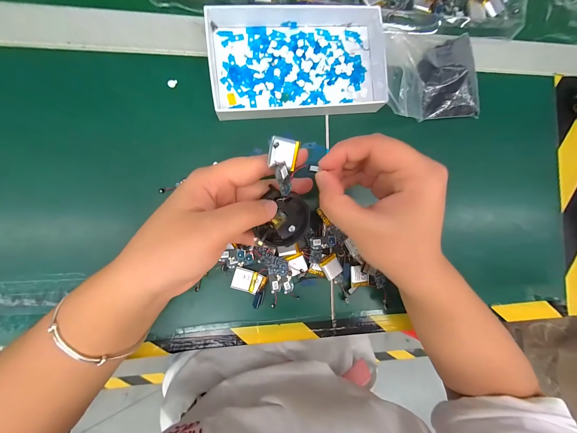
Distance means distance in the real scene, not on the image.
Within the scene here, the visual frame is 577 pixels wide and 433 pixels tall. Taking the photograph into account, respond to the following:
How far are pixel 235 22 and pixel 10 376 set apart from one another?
0.348m

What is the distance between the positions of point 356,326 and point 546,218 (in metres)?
0.272

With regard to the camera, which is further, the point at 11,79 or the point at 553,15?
the point at 11,79

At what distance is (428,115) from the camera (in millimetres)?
269

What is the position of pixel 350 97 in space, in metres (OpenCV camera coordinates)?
(0.068, -0.132, 0.269)

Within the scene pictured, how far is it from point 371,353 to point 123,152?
0.770 meters

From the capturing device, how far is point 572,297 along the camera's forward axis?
0.314 meters

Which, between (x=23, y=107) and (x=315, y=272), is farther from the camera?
(x=23, y=107)

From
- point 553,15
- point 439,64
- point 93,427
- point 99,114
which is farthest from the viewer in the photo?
point 93,427

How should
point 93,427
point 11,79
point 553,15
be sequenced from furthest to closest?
point 93,427 > point 11,79 > point 553,15

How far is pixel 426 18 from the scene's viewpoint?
277mm

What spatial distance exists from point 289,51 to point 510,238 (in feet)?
1.155

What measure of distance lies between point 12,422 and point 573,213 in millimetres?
579

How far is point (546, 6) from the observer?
306 millimetres

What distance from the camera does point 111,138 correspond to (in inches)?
24.96

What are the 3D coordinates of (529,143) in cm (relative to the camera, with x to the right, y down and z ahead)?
(29.2, -8.8, 29.5)

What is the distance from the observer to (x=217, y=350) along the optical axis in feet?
1.112

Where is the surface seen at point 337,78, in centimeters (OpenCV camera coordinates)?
(5.3, -15.1, 26.6)

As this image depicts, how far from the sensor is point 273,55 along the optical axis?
256mm

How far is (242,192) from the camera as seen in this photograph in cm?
19.0

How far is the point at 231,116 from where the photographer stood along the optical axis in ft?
0.811

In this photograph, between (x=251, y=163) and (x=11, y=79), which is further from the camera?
(x=11, y=79)

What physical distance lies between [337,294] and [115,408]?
111.7 centimetres
